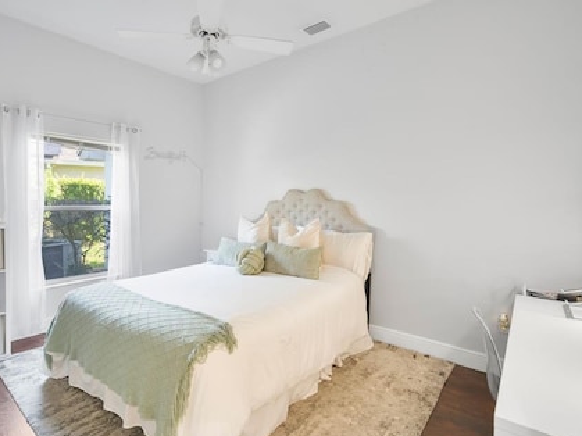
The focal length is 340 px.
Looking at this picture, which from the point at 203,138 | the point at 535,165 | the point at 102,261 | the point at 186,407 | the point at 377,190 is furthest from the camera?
the point at 203,138

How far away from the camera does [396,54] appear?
9.92 feet

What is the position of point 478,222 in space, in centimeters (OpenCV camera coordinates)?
(144, 2, 274)

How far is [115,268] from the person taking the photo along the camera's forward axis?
12.2 feet

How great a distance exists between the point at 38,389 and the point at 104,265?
1659 mm

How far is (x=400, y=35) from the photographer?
9.80 ft

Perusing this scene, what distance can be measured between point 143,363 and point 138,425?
434 mm

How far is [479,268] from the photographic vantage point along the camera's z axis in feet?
9.01

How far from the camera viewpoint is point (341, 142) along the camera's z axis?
134 inches

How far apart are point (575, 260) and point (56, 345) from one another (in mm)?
3551

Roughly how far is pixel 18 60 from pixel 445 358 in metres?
4.54

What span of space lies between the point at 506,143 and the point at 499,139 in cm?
6

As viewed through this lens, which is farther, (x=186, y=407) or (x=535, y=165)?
(x=535, y=165)

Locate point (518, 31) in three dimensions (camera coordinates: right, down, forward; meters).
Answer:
(1.65, -1.37, 2.49)

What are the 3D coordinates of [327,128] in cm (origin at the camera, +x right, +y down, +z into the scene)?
(36, -93, 348)

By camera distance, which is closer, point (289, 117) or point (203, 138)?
point (289, 117)

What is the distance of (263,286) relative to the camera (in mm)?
2605

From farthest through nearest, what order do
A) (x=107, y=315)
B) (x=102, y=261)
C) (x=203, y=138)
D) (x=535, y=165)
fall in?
(x=203, y=138) → (x=102, y=261) → (x=535, y=165) → (x=107, y=315)

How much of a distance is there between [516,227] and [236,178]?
9.80 ft

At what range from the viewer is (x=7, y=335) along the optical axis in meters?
2.74

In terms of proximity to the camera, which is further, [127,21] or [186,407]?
[127,21]

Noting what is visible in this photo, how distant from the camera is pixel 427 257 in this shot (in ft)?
9.78

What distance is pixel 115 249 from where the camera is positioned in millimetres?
3722
